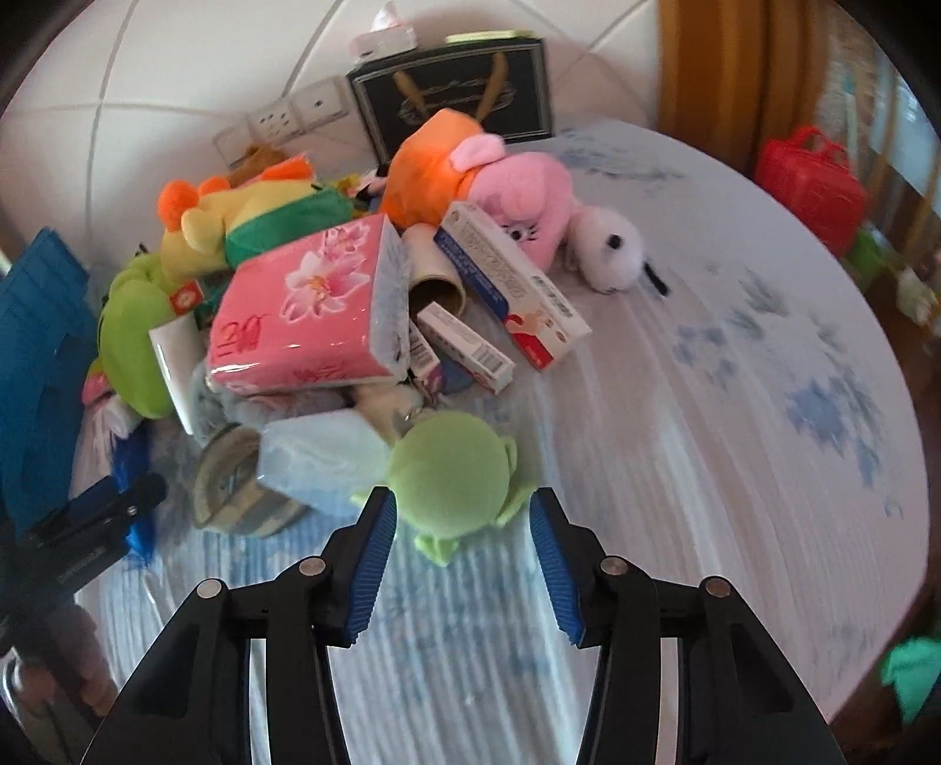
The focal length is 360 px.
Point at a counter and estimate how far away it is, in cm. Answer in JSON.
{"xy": [735, 412], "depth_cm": 19.6}
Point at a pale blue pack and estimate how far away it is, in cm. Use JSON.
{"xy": [320, 456], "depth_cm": 17.1}
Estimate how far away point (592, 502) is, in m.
0.192
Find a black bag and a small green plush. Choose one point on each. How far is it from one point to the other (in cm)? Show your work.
Black bag: at (456, 94), depth: about 36.4 cm
Small green plush: at (450, 474), depth: about 16.0 cm
Offset across the image: about 45.2 cm
Depth offset = 36.4 - 16.0 = 20.4 cm
Distance = sqrt(offset across the image^2 + depth offset^2) = sqrt(45.2^2 + 20.4^2) = 49.6 cm
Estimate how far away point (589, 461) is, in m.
0.204
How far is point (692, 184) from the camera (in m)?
0.338
